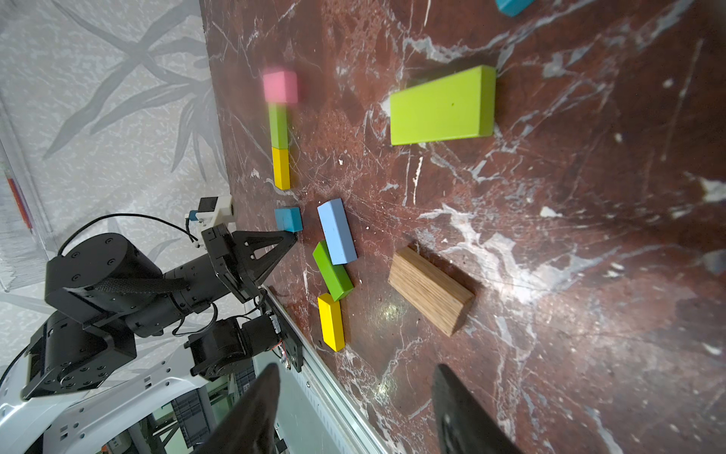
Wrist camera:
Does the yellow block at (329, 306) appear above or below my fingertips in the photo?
Above
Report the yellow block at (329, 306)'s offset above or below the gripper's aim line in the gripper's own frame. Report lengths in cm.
Down by 12.6 cm
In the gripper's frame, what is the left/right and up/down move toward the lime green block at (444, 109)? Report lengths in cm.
Right by 4.7 cm, up by 8.0 cm
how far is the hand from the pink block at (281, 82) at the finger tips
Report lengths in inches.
Approximately 11.0 in
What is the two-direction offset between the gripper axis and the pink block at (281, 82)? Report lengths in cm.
Left by 8.3 cm, up by 9.6 cm
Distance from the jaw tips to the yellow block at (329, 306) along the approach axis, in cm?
Approximately 17.0 cm
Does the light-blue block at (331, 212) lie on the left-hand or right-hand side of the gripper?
Left
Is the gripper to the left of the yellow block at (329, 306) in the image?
No
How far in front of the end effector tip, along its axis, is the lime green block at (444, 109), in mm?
Approximately 88 mm
